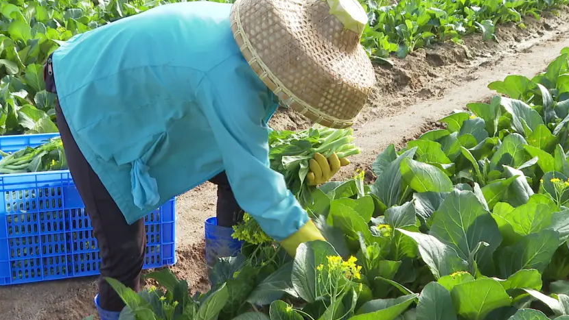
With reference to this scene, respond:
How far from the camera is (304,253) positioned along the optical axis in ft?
6.75

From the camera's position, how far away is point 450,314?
1.96 m

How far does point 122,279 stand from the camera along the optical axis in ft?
7.93

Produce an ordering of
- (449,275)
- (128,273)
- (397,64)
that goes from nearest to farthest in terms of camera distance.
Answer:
(449,275)
(128,273)
(397,64)

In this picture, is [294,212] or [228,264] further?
[228,264]

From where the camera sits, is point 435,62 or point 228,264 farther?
point 435,62

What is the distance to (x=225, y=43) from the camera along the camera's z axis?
1.96 meters

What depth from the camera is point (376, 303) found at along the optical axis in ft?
6.68

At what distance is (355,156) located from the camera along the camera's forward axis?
431 cm

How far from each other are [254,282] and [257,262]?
12 centimetres

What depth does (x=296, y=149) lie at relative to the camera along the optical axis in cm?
278

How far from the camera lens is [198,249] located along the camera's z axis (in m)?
3.34

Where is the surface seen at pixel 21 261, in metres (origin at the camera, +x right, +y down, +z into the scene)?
(-1.16, 0.45, 2.85)

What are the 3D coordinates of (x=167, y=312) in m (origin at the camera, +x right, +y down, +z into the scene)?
(-0.39, 0.51, 2.16)

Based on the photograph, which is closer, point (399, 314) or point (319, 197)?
point (399, 314)

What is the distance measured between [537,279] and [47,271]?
2067mm

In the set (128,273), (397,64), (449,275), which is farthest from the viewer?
(397,64)

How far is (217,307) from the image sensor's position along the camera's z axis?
6.60 feet

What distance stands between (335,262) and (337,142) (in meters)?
1.23

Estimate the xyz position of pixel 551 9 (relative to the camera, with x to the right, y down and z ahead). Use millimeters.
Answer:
(3048, -1716, 7535)

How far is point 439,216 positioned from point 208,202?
5.84 feet

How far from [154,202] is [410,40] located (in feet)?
13.8

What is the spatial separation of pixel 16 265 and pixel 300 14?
5.83ft
